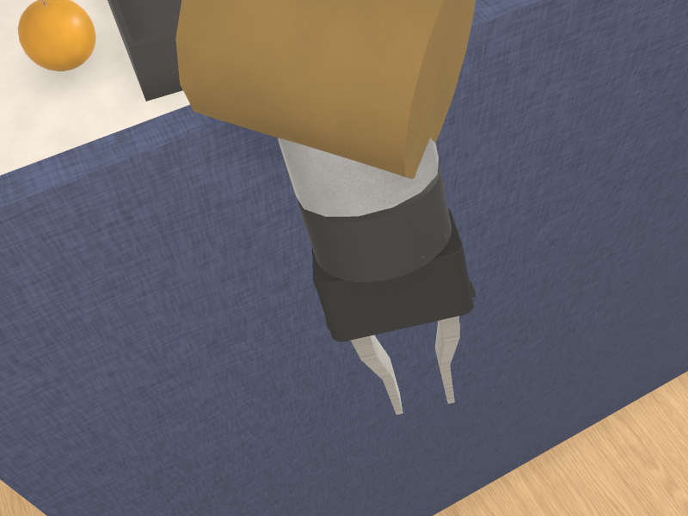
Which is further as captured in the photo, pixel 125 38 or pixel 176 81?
pixel 176 81

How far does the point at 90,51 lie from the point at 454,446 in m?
0.727

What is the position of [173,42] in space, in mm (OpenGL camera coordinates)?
(-177, 224, -778)

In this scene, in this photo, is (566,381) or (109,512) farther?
(566,381)

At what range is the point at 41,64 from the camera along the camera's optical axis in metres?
0.821

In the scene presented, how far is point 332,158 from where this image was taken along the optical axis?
1.105 ft

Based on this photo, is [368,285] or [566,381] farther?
[566,381]

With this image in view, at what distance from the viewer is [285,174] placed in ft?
1.437

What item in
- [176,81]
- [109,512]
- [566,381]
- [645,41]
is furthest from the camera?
[566,381]

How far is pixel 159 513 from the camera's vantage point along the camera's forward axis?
29.19 inches

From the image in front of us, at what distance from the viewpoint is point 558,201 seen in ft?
2.119

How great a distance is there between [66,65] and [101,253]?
49.1cm

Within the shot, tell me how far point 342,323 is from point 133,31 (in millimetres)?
622

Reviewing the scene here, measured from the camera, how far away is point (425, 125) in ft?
1.093

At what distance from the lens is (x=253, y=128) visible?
343 mm

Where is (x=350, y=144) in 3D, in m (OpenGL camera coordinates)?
(0.003, 0.048, -0.320)

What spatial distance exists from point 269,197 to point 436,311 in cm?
12.4

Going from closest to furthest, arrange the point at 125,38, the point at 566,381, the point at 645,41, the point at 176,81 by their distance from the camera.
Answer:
the point at 645,41 < the point at 125,38 < the point at 176,81 < the point at 566,381

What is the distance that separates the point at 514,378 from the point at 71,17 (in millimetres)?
690

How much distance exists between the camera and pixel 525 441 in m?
1.315

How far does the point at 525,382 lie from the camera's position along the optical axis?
3.373 ft

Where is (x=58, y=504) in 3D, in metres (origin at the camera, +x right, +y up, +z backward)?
(-0.236, -0.203, -0.618)

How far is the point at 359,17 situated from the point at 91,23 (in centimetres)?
63.1
